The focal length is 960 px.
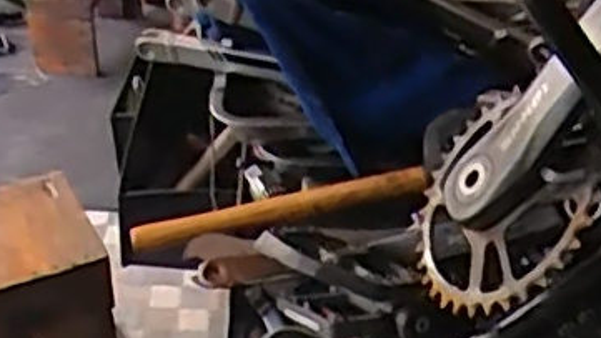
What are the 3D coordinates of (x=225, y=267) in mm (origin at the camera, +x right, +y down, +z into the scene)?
(-64, 83, 811)

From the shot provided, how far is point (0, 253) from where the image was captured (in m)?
1.507

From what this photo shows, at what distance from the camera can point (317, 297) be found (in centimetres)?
79.8

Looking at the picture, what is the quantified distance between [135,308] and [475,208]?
5.093 ft

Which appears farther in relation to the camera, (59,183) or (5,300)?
(59,183)

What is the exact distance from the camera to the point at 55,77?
8.616 ft

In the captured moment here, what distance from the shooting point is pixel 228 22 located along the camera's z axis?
0.904 metres

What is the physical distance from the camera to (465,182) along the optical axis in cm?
53.6

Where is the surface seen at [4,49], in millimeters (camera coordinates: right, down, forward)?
(-835, -338, 2684)

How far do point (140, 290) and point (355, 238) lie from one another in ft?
4.089

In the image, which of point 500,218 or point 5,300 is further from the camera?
point 5,300

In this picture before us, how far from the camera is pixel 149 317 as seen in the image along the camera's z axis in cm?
195.9

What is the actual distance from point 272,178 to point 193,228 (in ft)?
0.416

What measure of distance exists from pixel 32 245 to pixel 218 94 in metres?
0.751

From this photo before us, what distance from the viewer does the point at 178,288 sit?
2.014 metres

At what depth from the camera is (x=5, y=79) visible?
8.588 feet

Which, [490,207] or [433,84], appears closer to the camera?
[490,207]

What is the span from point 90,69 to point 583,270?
88.78 inches

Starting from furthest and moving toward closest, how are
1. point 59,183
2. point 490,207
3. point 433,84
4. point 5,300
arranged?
point 59,183 > point 5,300 > point 433,84 > point 490,207

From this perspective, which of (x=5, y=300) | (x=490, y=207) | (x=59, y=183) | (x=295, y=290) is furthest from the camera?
(x=59, y=183)

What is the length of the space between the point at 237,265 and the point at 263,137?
0.160m

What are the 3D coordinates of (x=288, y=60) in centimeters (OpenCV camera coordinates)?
(-1.1, -10.2, 91.2)

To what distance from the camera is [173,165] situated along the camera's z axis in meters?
1.271
